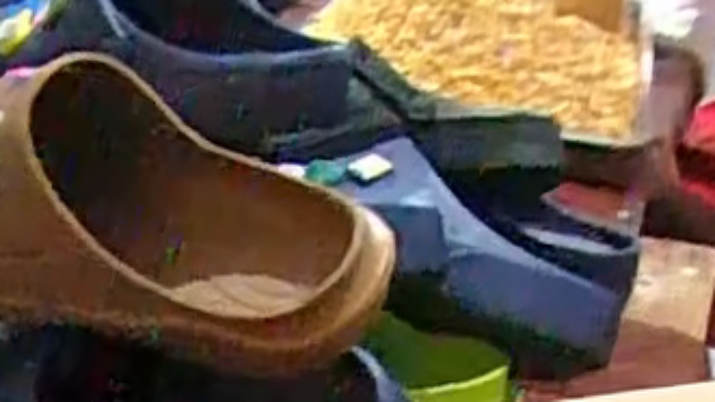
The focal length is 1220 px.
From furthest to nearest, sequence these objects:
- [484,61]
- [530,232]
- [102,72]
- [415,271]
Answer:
[484,61], [530,232], [415,271], [102,72]

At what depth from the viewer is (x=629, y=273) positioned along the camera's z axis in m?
0.98

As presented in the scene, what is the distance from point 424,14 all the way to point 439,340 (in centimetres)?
57.5

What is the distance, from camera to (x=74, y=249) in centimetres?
50.3

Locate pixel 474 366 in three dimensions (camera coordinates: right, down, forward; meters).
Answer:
(0.071, 0.101, 0.745)

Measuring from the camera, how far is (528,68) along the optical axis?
48.04 inches

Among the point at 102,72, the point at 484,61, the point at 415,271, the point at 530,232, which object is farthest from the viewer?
the point at 484,61

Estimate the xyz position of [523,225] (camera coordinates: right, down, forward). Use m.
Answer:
(0.131, 0.020, 0.960)

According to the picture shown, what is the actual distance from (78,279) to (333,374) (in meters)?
0.13

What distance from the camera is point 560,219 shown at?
3.342 feet

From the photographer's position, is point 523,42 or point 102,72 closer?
point 102,72

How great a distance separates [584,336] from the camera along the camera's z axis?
77.4 cm

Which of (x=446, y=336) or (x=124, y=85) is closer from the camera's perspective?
(x=124, y=85)

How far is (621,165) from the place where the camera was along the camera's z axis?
3.762 feet

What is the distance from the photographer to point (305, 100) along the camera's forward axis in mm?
810

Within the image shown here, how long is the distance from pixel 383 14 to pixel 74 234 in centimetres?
79.9

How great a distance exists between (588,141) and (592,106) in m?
0.07

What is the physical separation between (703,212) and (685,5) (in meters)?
0.56

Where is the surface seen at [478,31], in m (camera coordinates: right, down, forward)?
(0.121, -0.170, 1.224)

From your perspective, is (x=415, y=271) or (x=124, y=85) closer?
(x=124, y=85)

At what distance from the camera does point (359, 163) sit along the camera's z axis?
2.431ft

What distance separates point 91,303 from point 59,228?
0.113ft

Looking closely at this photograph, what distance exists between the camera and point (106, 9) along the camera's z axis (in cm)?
66.4
